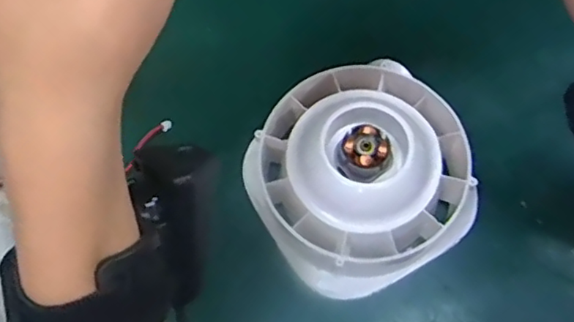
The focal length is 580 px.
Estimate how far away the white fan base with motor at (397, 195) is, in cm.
36.8
